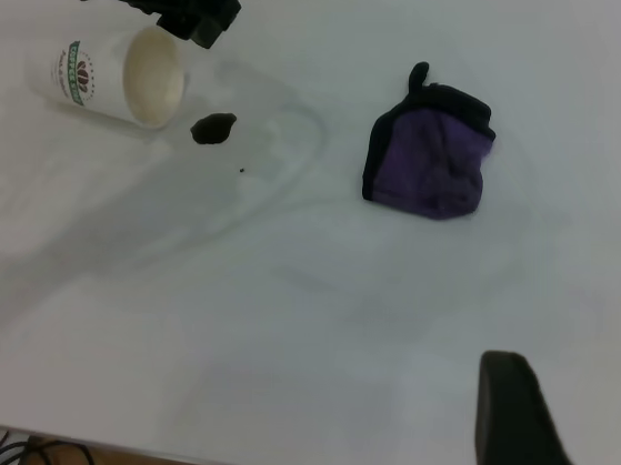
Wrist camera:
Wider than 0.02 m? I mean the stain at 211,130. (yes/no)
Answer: Yes.
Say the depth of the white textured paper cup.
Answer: I'd estimate 0.581 m.
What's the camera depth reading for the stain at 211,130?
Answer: About 0.616 m.
